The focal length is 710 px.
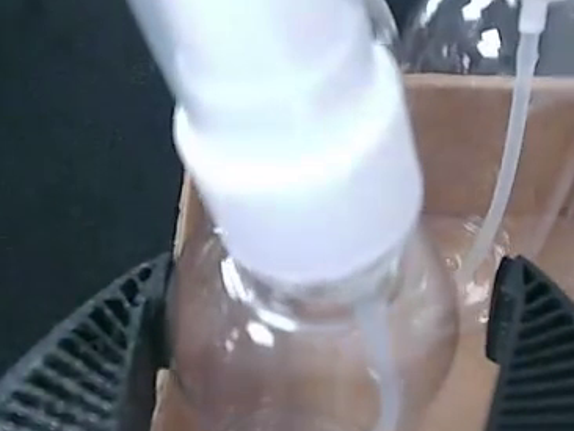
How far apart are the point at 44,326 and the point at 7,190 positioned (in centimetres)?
5.4

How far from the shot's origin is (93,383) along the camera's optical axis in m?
0.096

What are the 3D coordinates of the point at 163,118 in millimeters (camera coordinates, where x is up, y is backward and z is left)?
(33, -241, 42)

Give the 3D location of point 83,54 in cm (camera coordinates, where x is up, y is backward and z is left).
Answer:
(6.1, -26.3, 7.6)

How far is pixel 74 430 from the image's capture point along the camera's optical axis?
0.089 metres

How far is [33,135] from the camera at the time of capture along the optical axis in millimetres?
238

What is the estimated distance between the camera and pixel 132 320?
0.104m

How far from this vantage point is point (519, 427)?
0.312 ft

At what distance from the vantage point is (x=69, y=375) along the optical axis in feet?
0.314

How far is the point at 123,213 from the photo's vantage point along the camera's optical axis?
217 millimetres

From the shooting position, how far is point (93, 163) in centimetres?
22.9

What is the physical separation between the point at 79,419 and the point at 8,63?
0.671 feet

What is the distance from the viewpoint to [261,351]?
102mm

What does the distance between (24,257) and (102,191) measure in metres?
0.031

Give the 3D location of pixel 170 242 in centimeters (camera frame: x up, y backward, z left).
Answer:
(-0.8, -21.0, 3.4)

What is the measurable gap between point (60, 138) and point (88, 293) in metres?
0.064
